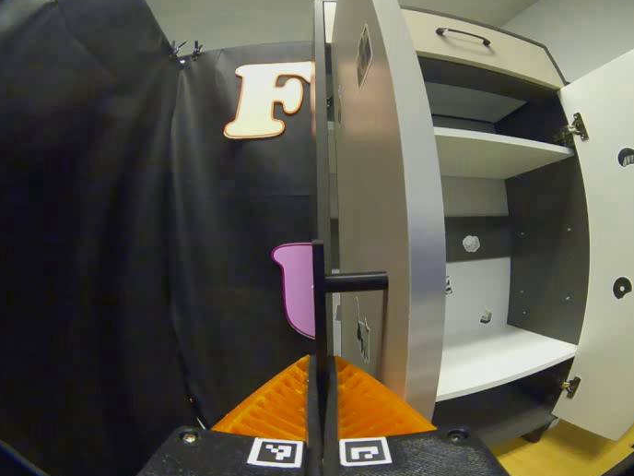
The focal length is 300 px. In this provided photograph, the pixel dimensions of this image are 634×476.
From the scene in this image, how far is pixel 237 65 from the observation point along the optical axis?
0.752 metres

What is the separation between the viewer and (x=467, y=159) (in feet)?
1.528

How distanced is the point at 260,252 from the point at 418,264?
0.653 m

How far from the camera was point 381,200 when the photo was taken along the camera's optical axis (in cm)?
14.7

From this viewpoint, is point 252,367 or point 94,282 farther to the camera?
point 252,367

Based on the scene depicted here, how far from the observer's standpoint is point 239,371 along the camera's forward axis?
720mm

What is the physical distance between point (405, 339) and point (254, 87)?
851 mm

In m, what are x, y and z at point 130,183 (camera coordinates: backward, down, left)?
(-0.562, -0.137, 0.424)

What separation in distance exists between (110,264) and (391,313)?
1.903 ft

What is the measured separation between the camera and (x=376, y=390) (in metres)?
0.106

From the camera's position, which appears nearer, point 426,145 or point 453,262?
point 426,145

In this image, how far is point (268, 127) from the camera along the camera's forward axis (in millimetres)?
727

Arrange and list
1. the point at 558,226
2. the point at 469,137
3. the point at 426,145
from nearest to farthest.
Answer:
the point at 426,145 < the point at 469,137 < the point at 558,226

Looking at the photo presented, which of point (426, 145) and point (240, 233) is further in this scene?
point (240, 233)

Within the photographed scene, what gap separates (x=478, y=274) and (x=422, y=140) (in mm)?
635

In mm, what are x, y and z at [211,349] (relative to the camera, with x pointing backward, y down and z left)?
(-714, 344, 287)

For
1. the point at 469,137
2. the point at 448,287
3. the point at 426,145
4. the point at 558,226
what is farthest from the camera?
the point at 448,287

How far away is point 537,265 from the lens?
0.531 meters

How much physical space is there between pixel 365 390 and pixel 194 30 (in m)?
1.253

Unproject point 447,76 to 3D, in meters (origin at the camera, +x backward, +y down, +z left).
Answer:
(-0.414, -0.326, -0.232)

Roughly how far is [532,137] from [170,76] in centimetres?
99.5

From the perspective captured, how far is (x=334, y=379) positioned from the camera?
0.377 ft

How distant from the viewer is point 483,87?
43.4 cm
